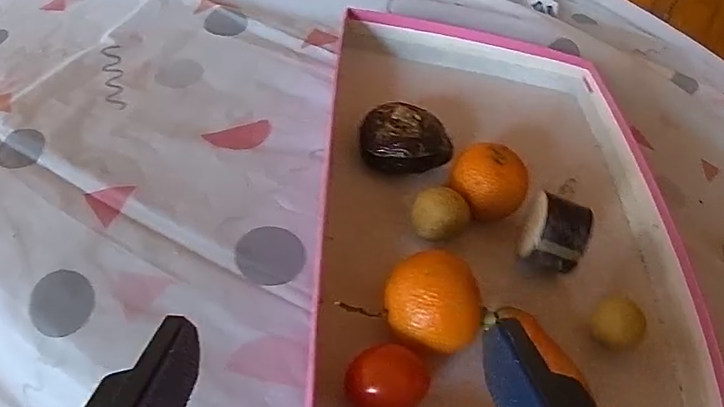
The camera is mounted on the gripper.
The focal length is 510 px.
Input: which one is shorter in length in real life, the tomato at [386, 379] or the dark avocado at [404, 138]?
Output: tomato
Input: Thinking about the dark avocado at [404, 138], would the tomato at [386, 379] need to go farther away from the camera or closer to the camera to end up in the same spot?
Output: farther
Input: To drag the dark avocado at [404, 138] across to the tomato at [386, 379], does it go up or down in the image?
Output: down
